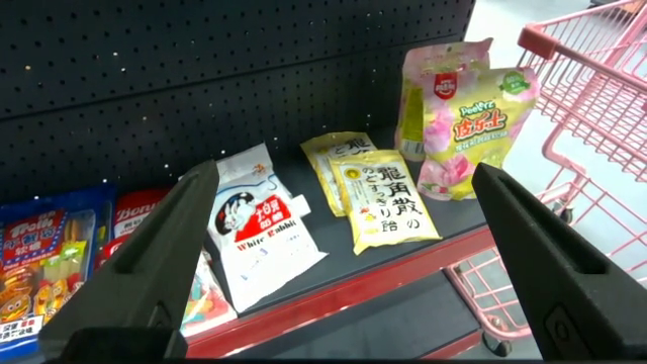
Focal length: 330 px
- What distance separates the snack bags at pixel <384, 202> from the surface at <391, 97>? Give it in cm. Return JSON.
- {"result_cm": 24.9}
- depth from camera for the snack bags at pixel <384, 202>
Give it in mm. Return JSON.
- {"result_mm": 511}
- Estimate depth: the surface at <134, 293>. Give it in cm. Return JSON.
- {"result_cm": 7.2}
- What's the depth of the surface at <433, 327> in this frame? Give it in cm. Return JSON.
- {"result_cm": 79.4}
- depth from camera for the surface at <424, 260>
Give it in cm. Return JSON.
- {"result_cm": 49.5}
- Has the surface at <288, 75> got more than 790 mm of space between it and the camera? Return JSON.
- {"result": false}
